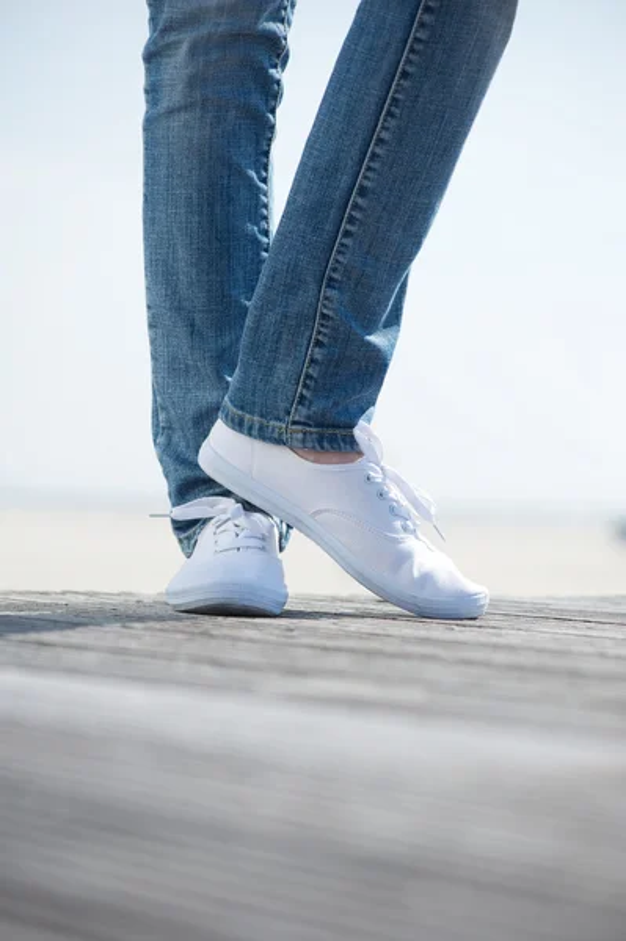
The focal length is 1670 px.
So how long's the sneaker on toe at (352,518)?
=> About 25 cm
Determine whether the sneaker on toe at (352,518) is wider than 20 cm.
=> No
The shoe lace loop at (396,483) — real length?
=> About 12 cm
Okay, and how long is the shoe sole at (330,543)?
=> About 25 cm
